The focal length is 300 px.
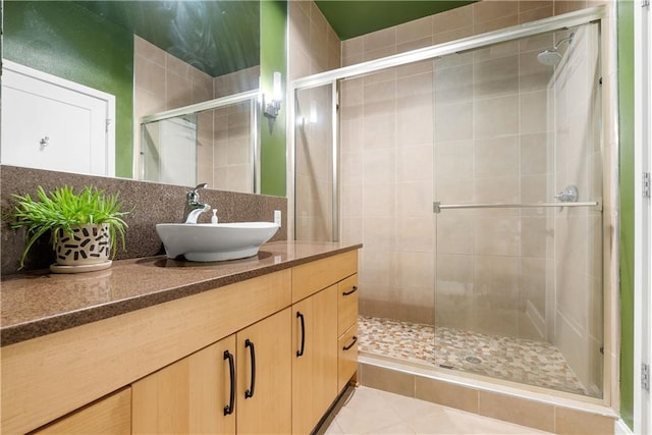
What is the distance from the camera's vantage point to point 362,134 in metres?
2.78

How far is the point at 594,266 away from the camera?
1488 mm

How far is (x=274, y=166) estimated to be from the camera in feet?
6.43

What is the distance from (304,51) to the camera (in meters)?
2.28

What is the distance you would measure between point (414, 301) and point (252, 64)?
214cm

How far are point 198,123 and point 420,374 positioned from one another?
1683mm

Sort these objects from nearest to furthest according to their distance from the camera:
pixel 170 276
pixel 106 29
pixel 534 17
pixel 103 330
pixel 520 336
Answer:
pixel 103 330 → pixel 170 276 → pixel 106 29 → pixel 520 336 → pixel 534 17

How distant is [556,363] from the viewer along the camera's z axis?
1.64 metres

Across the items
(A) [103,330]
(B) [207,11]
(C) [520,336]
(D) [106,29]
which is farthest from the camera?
(C) [520,336]

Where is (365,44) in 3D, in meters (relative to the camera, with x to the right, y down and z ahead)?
(0.36, -1.61, 2.80)

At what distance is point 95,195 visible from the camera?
32.8 inches

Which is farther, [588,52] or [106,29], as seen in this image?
[588,52]

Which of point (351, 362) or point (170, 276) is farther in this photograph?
point (351, 362)

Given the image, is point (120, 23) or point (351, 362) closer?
point (120, 23)

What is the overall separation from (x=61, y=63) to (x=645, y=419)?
235 centimetres

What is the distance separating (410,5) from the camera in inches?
93.7

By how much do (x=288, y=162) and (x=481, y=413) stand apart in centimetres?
180

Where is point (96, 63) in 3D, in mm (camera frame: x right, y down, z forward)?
(-731, -490, 958)

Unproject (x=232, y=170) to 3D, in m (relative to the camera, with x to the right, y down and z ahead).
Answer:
(-0.49, -0.25, 1.60)

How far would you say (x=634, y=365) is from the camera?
1.21m

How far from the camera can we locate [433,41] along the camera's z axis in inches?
100

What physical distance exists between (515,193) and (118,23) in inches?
84.3

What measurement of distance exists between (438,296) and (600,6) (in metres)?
1.73
